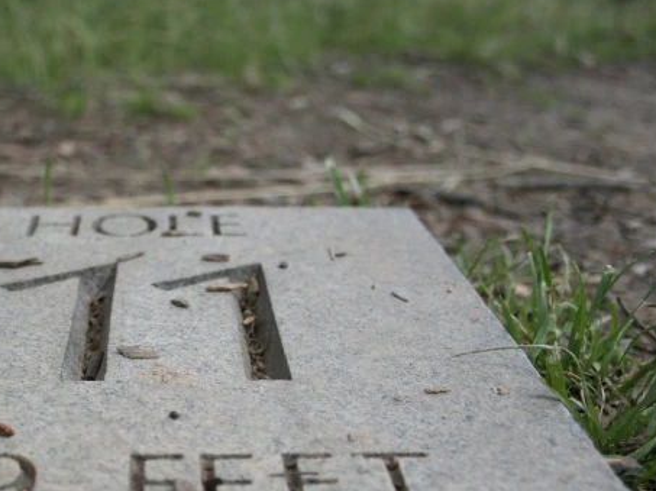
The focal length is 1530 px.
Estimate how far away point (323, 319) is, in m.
0.57
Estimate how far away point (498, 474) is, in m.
0.47
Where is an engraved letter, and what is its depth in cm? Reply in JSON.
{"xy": [304, 481], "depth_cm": 47.2}
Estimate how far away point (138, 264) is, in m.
0.63
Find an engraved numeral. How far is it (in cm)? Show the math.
Pixel: (249, 319)
Edge pixels: (217, 271), (290, 380)
Span in pixels = sqrt((290 - 217)**2 + (380 - 271)**2) = 131 px
Physical span ~ 5.0 cm
Depth = focal length * physical span / span in pixels = 1530 * 5.0 / 131 = 58.4 cm
